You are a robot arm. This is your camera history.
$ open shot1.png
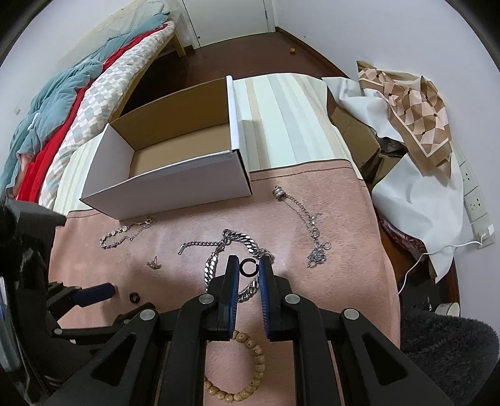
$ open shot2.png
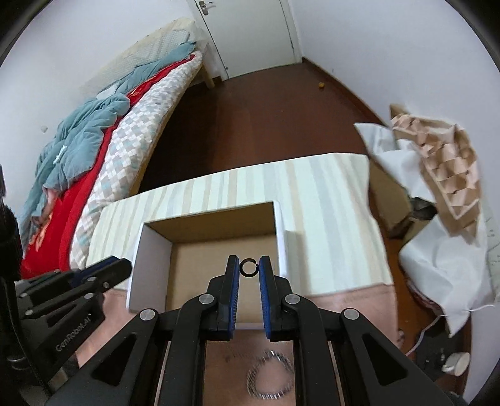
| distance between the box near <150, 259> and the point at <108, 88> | 2358 mm |
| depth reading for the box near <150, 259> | 232 mm |
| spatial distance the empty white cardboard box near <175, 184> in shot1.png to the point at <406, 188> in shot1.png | 624 mm |
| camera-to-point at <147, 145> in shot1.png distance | 251 mm |
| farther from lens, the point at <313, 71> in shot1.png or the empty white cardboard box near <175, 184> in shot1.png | The point at <313, 71> in shot1.png |
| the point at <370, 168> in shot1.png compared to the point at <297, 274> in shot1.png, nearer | The point at <297, 274> in shot1.png |
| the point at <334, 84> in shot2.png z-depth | 1180 mm |
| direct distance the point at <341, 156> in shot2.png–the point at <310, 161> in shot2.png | 58 mm |
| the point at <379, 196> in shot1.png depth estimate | 511 mm |
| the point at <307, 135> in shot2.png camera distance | 976 mm |
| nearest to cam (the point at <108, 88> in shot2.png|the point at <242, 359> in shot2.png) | The point at <242, 359> in shot2.png |
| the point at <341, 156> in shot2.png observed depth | 294 mm |
